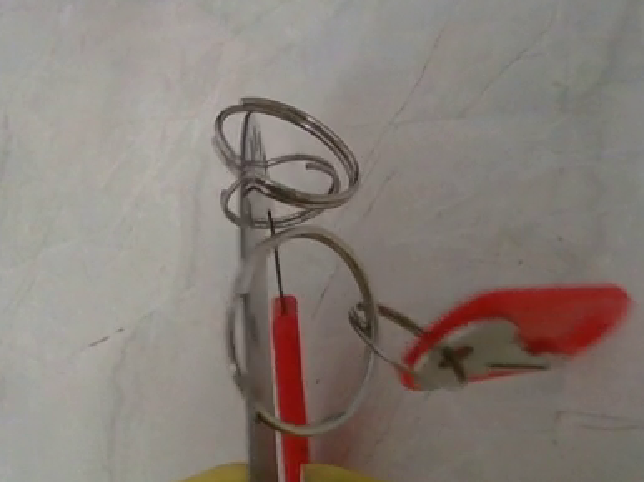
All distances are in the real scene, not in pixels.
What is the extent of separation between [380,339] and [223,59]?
0.108 metres

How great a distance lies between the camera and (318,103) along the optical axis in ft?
0.584

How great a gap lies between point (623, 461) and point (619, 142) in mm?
59

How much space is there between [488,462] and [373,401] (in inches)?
1.11

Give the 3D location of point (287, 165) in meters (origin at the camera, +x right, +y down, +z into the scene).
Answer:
(-0.010, -0.021, 0.178)

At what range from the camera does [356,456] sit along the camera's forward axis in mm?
145

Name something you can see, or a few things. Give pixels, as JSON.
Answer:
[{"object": "keyring", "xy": [287, 349]}]

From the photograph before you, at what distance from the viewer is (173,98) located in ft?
0.711

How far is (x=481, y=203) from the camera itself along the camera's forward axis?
0.470 feet

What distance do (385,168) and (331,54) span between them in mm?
41

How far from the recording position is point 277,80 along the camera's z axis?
0.623ft

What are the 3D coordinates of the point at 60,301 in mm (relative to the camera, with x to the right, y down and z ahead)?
(-93, 22, 227)

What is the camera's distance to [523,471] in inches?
4.90

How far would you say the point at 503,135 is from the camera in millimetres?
145

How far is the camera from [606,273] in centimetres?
12.5

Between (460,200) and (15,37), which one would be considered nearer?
(460,200)

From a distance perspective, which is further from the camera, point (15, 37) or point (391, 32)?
point (15, 37)

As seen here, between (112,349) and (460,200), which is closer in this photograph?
(460,200)
